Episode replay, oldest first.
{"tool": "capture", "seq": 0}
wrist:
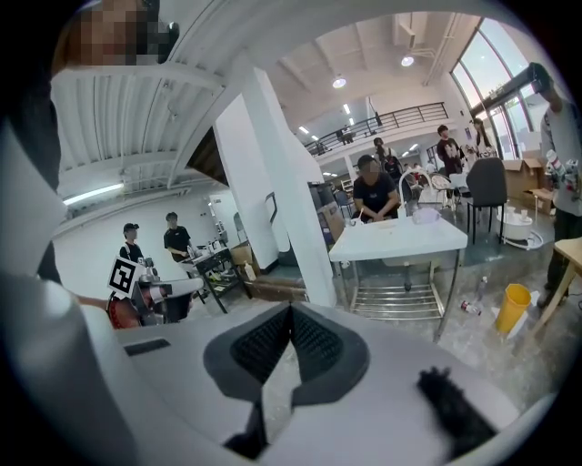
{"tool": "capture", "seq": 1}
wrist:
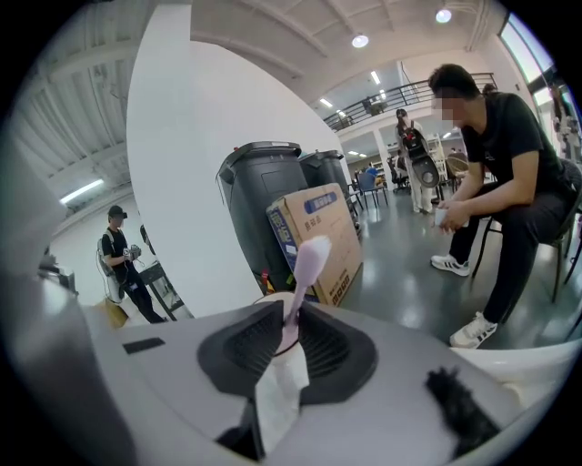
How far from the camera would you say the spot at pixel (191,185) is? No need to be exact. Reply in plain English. That's 0.3 meters.
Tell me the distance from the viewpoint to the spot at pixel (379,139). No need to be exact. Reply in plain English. Approximately 3.7 meters.
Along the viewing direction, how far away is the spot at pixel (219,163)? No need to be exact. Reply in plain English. The spot at pixel (219,163) sits about 1.1 meters away.
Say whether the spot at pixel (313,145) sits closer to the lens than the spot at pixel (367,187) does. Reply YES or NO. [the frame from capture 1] YES
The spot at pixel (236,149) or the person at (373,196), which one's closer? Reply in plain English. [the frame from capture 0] The person at (373,196) is closer.
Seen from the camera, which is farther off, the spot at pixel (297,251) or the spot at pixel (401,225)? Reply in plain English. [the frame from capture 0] The spot at pixel (297,251), I'd say.
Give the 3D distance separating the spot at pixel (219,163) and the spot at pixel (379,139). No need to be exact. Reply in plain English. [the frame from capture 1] I'd say 5.2 meters.
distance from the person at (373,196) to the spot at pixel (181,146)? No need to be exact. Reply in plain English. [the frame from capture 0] roughly 2.9 meters
